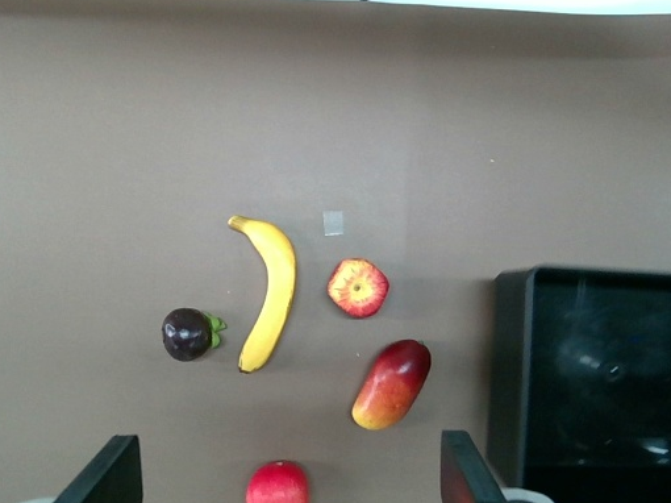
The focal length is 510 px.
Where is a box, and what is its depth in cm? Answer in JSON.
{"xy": [511, 377], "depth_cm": 57.2}
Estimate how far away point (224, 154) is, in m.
0.641
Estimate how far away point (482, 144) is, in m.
0.648
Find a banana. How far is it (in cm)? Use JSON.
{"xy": [269, 292], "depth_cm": 61.2}
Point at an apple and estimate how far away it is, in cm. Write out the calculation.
Pixel: (358, 287)
Endpoints: (334, 269), (380, 304)
Span in pixels = sqrt((380 - 334)^2 + (304 - 269)^2) = 58 px
Real span ≈ 6.6 cm
Depth = focal length * real span / span in pixels = 510 * 6.6 / 58 = 58.0 cm
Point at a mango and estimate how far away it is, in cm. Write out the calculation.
Pixel: (392, 386)
Endpoints: (370, 429), (414, 340)
Span in pixels = sqrt((414 - 370)^2 + (429 - 340)^2) = 99 px
Real span ≈ 11.9 cm
Depth = focal length * real span / span in pixels = 510 * 11.9 / 99 = 61.3 cm
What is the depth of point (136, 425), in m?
0.638
